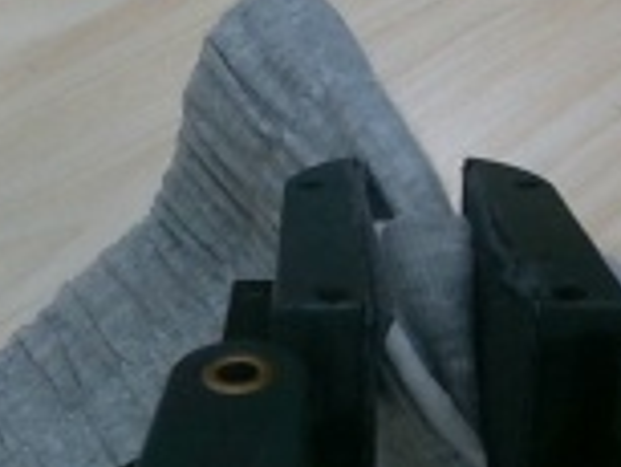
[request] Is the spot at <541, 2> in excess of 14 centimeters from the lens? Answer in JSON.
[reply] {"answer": true}
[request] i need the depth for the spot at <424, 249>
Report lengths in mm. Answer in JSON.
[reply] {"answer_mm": 95}
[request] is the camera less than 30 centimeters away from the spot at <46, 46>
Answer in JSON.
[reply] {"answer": true}
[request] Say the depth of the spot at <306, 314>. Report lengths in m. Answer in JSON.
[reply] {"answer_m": 0.07}
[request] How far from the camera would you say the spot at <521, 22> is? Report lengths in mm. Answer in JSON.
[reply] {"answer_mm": 266}
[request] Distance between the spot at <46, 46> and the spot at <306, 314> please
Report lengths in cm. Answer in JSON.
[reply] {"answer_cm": 20}
